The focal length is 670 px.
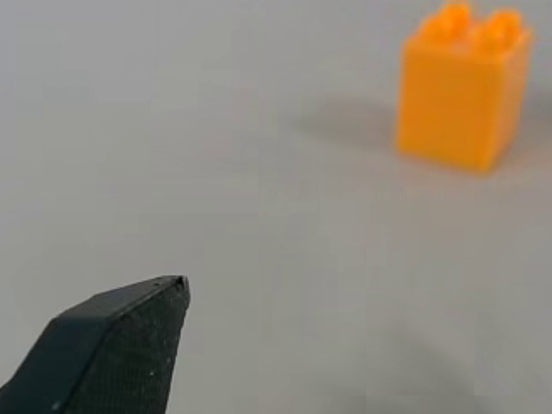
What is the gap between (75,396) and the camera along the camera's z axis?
66 millimetres

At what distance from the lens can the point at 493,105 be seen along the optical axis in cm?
19.8

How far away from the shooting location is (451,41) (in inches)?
8.06

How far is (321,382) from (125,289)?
6.3 cm

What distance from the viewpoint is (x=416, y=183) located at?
0.207m

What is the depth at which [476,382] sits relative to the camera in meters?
0.141

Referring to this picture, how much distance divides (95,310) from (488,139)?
0.152 meters

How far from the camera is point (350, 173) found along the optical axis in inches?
8.42

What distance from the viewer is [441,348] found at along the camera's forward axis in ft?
0.493

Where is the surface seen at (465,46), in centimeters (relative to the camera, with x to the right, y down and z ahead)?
(5.7, -4.9, 20.1)

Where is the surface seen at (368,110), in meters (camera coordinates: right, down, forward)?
(0.034, -0.035, 0.244)

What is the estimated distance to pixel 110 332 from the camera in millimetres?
77

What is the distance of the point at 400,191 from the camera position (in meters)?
0.204

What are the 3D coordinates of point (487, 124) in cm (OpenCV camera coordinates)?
(6.5, -2.6, 20.2)
